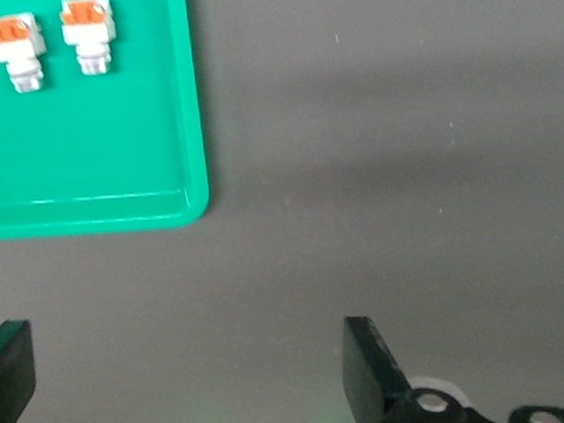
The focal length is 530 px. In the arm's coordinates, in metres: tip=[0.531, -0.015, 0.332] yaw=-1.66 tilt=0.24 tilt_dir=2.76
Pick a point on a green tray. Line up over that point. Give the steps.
Green tray: at (179, 63)
Going straight down, the gripper lands at: (238, 104)
Gap right in the image ~ -0.048 m
Gap up in the image ~ 0.042 m
Image right, in the arm's axes = (cos(yaw), sin(yaw)) = (cos(-1.66), sin(-1.66)) = (-0.089, -0.996)
Image up, in the arm's axes = (-sin(yaw), cos(yaw)) = (0.996, -0.089)
Move = gap right * image right + gap up * image up = -0.048 * (-0.089, -0.996) + 0.042 * (0.996, -0.089) = (0.046, 0.044) m
New position = tip + move = (0.531, -0.015) + (0.046, 0.044) = (0.577, 0.029) m
Length of the move = sqrt(0.046**2 + 0.044**2) = 0.064 m
Already lined up (within 0.02 m)? 0.064 >= 0.02, so no
